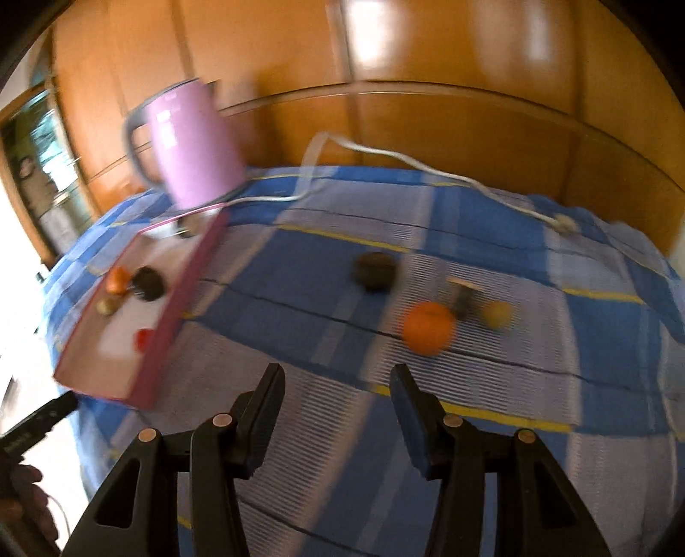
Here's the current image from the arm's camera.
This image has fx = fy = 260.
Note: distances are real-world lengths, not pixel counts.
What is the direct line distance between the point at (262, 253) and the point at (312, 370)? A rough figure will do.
roughly 16 centimeters
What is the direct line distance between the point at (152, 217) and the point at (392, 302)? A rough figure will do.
roughly 56 centimeters
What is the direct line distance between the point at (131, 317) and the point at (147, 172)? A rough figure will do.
roughly 29 centimeters
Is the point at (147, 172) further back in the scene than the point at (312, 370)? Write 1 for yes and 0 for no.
1
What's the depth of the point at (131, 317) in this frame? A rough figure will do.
roughly 25 centimeters
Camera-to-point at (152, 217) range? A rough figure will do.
roughly 47 centimeters
